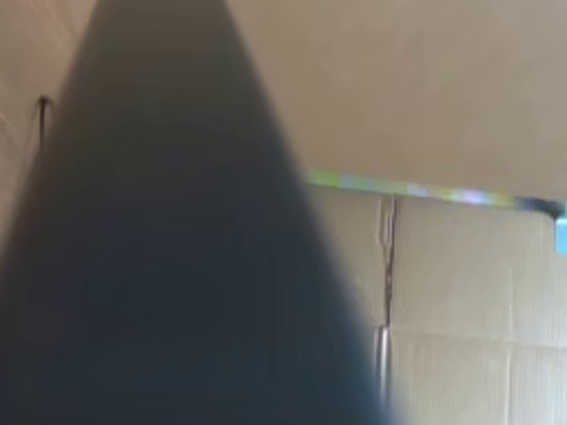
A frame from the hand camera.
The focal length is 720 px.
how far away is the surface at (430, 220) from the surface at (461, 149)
Approximately 24.0cm
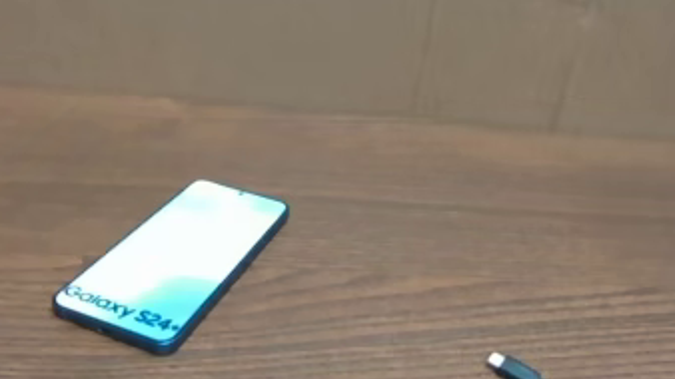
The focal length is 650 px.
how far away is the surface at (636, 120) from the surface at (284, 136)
Approximately 36.5cm
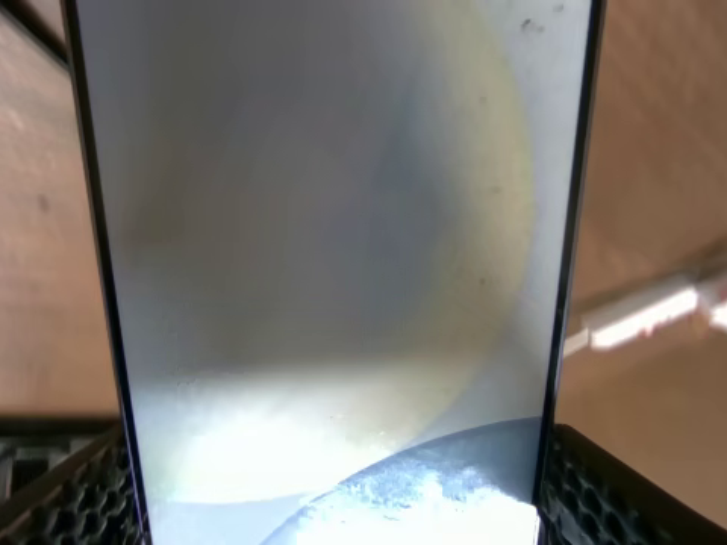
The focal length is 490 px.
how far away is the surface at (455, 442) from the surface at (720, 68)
Approximately 23.9cm
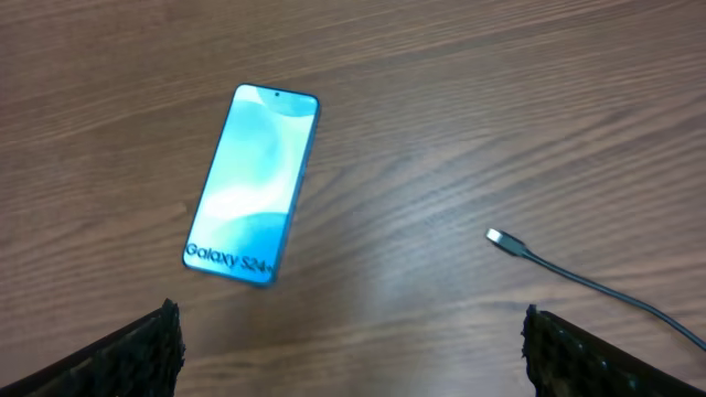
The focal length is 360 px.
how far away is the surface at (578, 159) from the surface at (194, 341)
Approximately 33.1cm
